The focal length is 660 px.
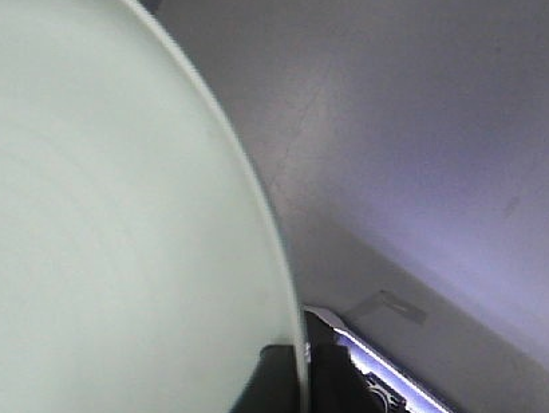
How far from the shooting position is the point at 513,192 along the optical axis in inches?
41.52

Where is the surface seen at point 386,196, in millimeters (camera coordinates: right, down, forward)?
(194, -18, 1136)

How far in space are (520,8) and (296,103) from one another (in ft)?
1.36

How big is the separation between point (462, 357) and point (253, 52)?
2.225 ft

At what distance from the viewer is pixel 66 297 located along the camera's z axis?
14.6 cm

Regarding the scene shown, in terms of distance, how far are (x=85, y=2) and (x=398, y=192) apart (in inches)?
40.33

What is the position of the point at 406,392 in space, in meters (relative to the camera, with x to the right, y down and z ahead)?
(0.209, 0.295, 1.030)

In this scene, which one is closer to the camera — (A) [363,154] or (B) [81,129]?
(B) [81,129]

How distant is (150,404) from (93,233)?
38 millimetres

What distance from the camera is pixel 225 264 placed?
132 millimetres

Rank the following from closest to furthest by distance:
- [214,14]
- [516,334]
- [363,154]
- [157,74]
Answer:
[157,74] < [516,334] < [363,154] < [214,14]

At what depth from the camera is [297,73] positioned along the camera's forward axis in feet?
4.04

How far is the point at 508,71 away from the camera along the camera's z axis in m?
1.08

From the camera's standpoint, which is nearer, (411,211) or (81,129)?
(81,129)

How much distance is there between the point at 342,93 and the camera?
119.2 cm

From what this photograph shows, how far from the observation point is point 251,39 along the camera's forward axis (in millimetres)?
1284

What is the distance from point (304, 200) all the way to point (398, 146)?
0.637 ft

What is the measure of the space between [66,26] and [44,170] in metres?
0.03

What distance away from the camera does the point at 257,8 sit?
1287 mm

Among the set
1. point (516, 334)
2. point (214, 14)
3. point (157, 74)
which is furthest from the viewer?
point (214, 14)

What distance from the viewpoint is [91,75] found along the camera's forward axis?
5.47 inches

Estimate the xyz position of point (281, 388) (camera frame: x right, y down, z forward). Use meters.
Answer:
(0.001, 0.027, 0.096)
